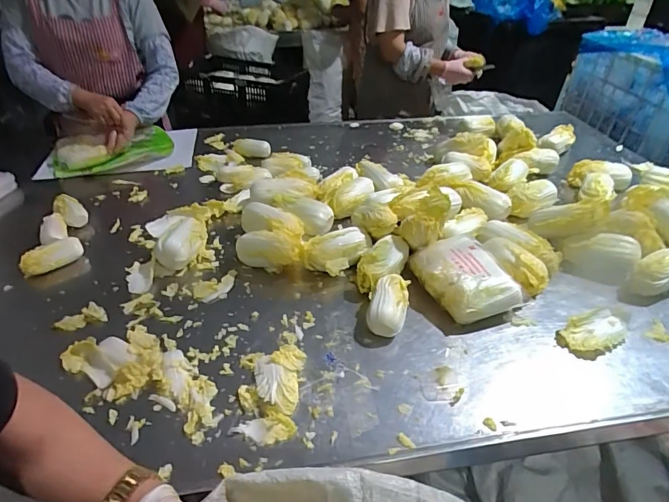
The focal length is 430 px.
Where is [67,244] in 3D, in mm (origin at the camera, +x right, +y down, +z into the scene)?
(-557, -13, 890)

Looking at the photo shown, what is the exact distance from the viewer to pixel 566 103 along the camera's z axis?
1817mm

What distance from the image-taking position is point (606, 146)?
1357mm

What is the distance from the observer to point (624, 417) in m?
0.617

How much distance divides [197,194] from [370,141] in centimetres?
57.6

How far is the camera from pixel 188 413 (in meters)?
0.610

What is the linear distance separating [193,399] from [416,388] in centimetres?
33.4

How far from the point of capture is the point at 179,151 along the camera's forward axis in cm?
133.3

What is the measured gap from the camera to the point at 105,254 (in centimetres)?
92.1

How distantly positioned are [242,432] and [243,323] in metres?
0.207

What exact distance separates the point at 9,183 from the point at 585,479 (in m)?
1.586

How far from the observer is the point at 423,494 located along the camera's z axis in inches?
17.23

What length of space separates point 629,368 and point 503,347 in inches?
7.62

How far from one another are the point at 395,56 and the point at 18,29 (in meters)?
1.161

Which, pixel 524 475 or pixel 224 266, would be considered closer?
pixel 224 266

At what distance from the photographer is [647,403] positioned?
63.6cm

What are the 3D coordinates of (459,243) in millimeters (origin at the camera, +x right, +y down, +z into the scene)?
(243, -15, 833)

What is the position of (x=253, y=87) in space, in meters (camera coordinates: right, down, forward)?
(-0.357, -0.720, 1.875)

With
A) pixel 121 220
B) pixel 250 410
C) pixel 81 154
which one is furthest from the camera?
pixel 81 154

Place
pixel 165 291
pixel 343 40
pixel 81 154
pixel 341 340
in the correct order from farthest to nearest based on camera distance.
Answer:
1. pixel 343 40
2. pixel 81 154
3. pixel 165 291
4. pixel 341 340

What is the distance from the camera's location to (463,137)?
1.196 meters

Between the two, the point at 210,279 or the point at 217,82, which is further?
the point at 217,82
